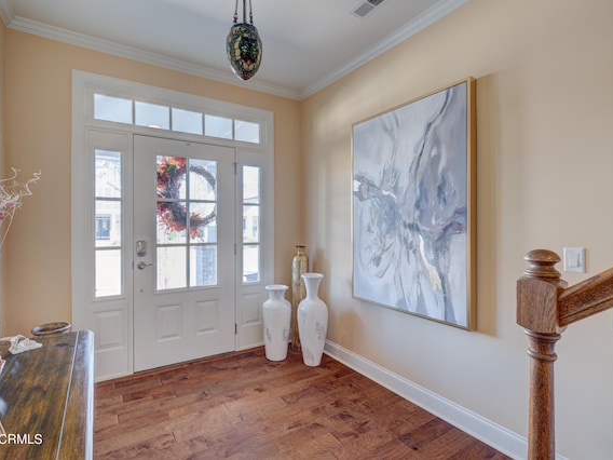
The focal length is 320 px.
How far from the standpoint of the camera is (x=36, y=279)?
2320 millimetres

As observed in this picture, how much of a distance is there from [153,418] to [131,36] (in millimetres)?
2828

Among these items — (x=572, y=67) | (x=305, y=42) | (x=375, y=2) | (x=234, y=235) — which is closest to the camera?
(x=572, y=67)

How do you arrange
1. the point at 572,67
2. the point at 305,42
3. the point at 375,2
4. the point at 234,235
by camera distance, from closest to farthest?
the point at 572,67, the point at 375,2, the point at 305,42, the point at 234,235

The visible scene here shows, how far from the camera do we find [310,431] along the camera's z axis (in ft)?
6.65

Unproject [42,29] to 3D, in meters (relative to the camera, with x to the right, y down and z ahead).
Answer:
(-1.96, -1.49, 2.30)

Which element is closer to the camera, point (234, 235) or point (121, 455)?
point (121, 455)

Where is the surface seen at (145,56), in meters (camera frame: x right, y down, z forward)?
(-1.39, -1.49, 2.71)

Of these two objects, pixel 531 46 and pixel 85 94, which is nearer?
pixel 531 46

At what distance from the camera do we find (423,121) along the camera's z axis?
89.2 inches

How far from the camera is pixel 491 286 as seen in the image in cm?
198

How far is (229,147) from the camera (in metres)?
3.16

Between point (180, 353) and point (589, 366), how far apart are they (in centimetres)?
288

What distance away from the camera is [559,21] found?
67.5 inches

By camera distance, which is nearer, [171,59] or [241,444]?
[241,444]

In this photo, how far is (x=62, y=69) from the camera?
2.41 m

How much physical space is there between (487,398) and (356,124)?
220cm

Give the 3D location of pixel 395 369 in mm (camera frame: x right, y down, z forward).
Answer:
(688, 1089, 2552)

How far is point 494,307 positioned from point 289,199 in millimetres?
2202

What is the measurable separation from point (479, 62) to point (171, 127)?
96.3 inches

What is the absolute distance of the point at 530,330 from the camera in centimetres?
79

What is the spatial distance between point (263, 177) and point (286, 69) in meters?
1.06

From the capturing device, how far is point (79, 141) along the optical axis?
2466 mm
